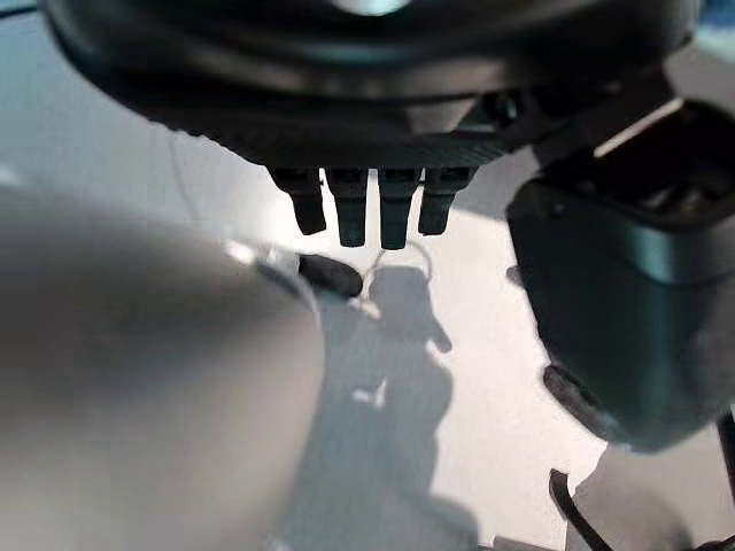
Operator: How far away from the viewer does the point at x=323, y=467 sit? Roughly is fine.
Robot: 58 centimetres
Operator: Depth check: which is nearer the camera, the point at x=620, y=388 or the point at x=201, y=30?
Robot: the point at x=201, y=30
Operator: farther from camera: the point at x=495, y=359 or the point at x=283, y=134?
Robot: the point at x=495, y=359
Operator: distance from camera to the point at x=500, y=397? Roughly is fine.
Robot: 62 centimetres
